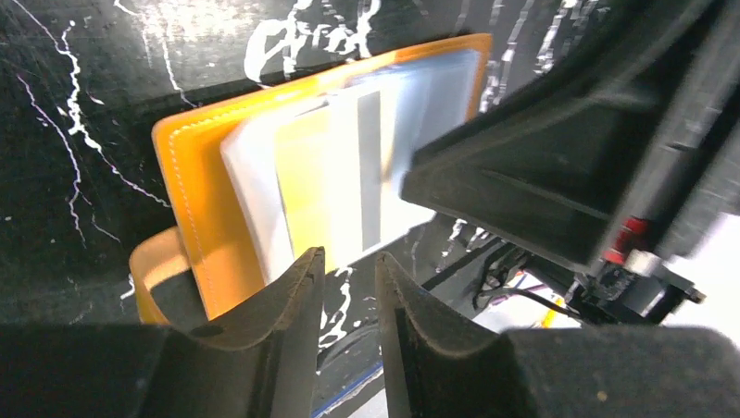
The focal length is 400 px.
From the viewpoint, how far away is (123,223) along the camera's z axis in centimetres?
12.7

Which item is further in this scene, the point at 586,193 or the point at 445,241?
the point at 445,241

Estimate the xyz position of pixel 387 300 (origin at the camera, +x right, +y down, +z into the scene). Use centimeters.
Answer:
(0.4, 2.4, 10.5)

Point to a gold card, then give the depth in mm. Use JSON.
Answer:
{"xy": [313, 183], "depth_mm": 160}

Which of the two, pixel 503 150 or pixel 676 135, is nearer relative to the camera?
pixel 676 135

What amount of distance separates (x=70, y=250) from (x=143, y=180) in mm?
31

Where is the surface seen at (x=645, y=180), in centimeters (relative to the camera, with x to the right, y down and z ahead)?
(8.7, -0.9, 12.9)

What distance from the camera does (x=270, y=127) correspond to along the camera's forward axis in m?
0.135

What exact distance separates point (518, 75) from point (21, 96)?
0.774ft

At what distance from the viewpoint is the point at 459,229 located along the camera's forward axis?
0.315 m

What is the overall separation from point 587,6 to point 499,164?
0.170 metres

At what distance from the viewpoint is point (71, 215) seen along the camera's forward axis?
0.114 metres

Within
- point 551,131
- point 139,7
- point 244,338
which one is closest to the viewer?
point 244,338

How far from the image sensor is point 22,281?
0.378 feet

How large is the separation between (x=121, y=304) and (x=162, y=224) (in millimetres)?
37

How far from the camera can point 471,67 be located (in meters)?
0.188

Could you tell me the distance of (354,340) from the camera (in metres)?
0.305

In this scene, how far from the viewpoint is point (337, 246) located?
0.191 m
